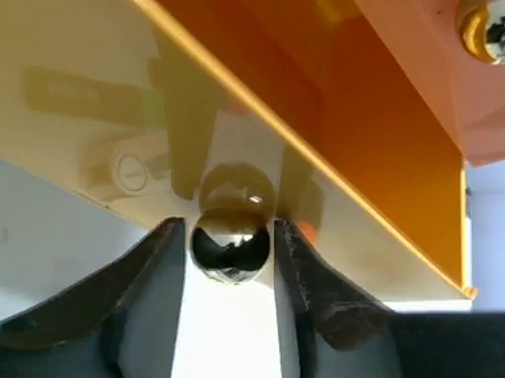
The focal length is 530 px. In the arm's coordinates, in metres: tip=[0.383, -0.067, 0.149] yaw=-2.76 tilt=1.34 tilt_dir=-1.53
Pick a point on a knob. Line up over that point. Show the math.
Knob: at (504, 20)
Where the gripper would land: (227, 231)
Offset right in the picture ≈ 0.010 m
Offset up in the picture ≈ 0.046 m
Picture right, in the arm's axes = (cos(yaw), sin(yaw)) = (cos(-2.76), sin(-2.76)) = (-0.928, -0.372)
Picture up, in the arm's axes = (-sin(yaw), cos(yaw)) = (0.372, -0.928)
Move = offset right × picture right + offset up × picture up = 0.010 × (-0.928, -0.372) + 0.046 × (0.372, -0.928) = (0.008, -0.046) m
Goal = tip + move = (0.383, -0.067) + (0.008, -0.046) = (0.391, -0.113) m
Distance to move = √(0.008² + (-0.046)²) = 0.047 m
Already lined up (within 0.02 m)? 0.047 ≥ 0.02, so no
